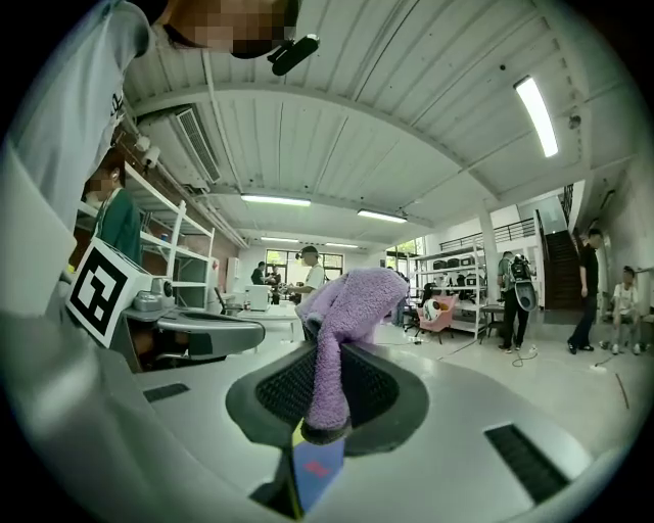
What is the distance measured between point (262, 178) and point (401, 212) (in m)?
3.281

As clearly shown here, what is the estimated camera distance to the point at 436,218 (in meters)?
3.750

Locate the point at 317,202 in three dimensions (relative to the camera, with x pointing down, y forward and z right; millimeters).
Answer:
(-1306, 3175, -285)

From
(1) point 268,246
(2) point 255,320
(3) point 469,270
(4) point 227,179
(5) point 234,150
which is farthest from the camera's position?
(1) point 268,246

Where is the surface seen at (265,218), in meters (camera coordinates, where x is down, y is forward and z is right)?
(-1.293, 4.103, -1.865)

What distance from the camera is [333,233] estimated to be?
510.3 cm

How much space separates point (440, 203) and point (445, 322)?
105.20 inches

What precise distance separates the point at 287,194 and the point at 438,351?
163.00 inches

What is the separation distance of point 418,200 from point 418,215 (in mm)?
1021

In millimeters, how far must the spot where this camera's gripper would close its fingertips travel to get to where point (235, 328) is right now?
84

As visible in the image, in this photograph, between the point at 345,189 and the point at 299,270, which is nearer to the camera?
the point at 345,189

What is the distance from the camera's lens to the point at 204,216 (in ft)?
9.503

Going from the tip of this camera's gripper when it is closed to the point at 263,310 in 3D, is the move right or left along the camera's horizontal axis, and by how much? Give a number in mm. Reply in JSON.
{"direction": "left", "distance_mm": 751}

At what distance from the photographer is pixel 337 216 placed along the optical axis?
400.0cm

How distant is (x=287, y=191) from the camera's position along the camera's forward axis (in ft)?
9.975

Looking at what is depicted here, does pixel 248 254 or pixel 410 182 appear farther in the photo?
pixel 248 254

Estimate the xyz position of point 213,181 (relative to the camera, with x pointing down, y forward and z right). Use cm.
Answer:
(-139.3, 205.2, -199.1)

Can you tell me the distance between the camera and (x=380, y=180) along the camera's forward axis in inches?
104.25

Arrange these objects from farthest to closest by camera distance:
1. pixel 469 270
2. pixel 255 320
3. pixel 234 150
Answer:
pixel 469 270 → pixel 234 150 → pixel 255 320

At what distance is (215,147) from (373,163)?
2.562m

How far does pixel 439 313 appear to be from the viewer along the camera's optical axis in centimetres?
259.5

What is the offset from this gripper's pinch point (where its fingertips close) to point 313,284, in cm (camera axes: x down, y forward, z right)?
(18.9, 162.5, -19.0)

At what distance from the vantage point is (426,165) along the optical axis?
208.6 centimetres

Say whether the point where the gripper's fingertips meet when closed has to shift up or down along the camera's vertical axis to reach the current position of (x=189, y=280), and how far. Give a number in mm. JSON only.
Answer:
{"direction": "down", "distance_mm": 256}

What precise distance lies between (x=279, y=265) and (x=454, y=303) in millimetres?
5078

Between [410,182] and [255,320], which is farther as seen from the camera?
[410,182]

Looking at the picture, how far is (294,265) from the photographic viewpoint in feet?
17.322
